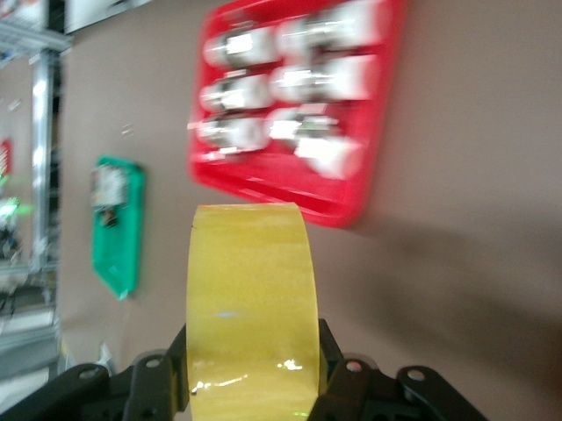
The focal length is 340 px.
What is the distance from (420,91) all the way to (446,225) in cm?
12.7

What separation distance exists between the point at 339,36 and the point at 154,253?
1.927 ft

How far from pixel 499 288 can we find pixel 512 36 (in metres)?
0.200

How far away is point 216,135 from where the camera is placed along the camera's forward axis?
0.470 meters

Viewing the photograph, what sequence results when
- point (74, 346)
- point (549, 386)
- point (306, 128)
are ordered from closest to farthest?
point (549, 386) → point (306, 128) → point (74, 346)

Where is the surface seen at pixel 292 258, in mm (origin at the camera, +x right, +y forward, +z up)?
(4, 158, -22)

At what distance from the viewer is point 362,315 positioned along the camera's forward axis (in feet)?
1.198

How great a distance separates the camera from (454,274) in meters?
0.297

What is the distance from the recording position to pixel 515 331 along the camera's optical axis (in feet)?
0.869

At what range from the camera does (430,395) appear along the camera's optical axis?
9.9cm

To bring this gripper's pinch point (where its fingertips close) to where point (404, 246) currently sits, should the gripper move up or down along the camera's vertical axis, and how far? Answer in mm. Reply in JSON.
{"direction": "up", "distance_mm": 27}

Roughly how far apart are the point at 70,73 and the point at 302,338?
1.440 m

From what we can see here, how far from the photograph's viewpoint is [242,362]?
14.8 cm

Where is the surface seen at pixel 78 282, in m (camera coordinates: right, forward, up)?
(-0.727, 1.197, -0.252)

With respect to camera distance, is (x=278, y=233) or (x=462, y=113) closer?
(x=278, y=233)

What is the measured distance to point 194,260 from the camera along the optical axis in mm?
161

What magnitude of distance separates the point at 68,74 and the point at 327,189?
129.4cm

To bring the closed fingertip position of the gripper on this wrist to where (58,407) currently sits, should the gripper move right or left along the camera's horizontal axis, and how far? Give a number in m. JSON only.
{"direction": "left", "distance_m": 0.052}

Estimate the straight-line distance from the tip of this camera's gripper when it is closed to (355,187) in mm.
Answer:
207

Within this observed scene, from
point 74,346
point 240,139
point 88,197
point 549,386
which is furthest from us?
point 74,346

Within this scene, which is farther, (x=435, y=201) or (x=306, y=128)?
(x=306, y=128)

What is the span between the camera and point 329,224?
35.6cm

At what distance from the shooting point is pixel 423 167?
31.4 cm

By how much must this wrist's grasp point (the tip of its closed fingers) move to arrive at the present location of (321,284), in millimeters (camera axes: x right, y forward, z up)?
(57, 241, -27)

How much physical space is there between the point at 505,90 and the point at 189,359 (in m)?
0.295

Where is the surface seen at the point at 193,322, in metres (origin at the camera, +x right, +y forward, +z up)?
(-0.040, 0.150, -0.049)

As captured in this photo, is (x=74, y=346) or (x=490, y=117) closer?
(x=490, y=117)
